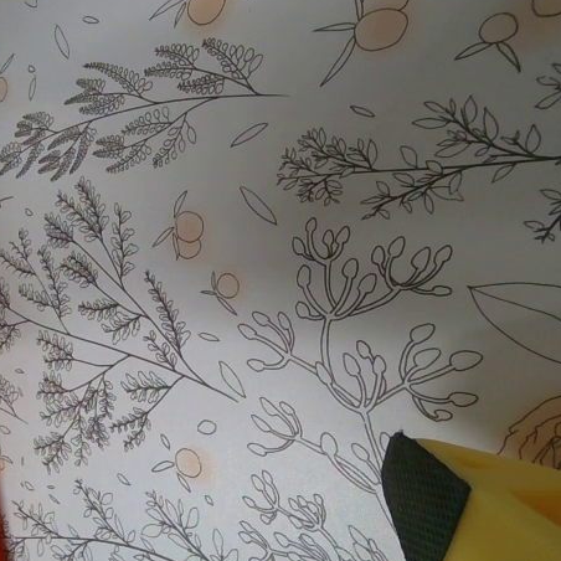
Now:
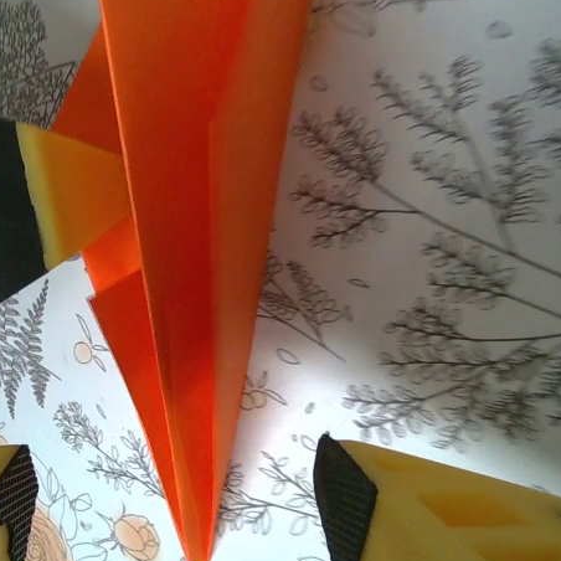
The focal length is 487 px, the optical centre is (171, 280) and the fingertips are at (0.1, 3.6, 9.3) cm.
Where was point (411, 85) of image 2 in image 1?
[7, 248]
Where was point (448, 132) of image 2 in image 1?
[27, 271]
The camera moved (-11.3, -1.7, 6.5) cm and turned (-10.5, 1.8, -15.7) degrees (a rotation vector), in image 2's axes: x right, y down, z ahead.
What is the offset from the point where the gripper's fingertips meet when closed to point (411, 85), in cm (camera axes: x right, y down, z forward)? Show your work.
In image 1: (7, 248)
Lens distortion: small
Corrected for the turn = (7, 248) rotated by (10.5, -1.8, 15.7) degrees = (11, 108)
Parallax in x = 11 − 411 = -400 px
Pixels from centre = 11 − 171 = -160 px
Depth = (focal length × move right − pixels from centre × move ahead) ÷ parallax = (487 × (-11.3) − (-160) × 6.5) ÷ (-400) = (-5503.1 − (-1040)) ÷ (-400) = -4463.1 ÷ (-400) = 11.2 cm
Right of the camera = (x − centre x) × depth ÷ focal length = (411 − 171) × 11.2 ÷ 487 = 5.5 cm
Down from the camera = (y − centre y) × depth ÷ focal length = (85 − 280) × 11.2 ÷ 487 = -4.5 cm
From the fingertips = (right, down, depth) − fingertips = (5.5, -4.5, 11.2) − (0.1, 3.6, 9.3) = (5.4, -8.1, 1.9) cm
Would closing now pinch that exact spot? no
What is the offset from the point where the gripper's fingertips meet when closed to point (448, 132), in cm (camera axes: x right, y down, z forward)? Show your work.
In image 1: (27, 271)
Lens distortion: small
Corrected for the turn = (27, 271) rotated by (10.5, -1.8, 15.7) degrees = (27, 138)
Parallax in x = 27 − 448 = -421 px
Pixels from centre = 27 − 171 = -144 px
Depth = (focal length × move right − pixels from centre × move ahead) ÷ parallax = (487 × (-11.3) − (-144) × 6.5) ÷ (-421) = (-5503.1 − (-936)) ÷ (-421) = -4567.1 ÷ (-421) = 10.8 cm
Right of the camera = (x − centre x) × depth ÷ focal length = (448 − 171) × 10.8 ÷ 487 = 6.1 cm
Down from the camera = (y − centre y) × depth ÷ focal length = (132 − 280) × 10.8 ÷ 487 = -3.3 cm
From the fingertips = (right, down, depth) − fingertips = (6.1, -3.3, 10.8) − (0.1, 3.6, 9.3) = (6.0, -6.9, 1.5) cm
Would closing now pinch that exact spot? no
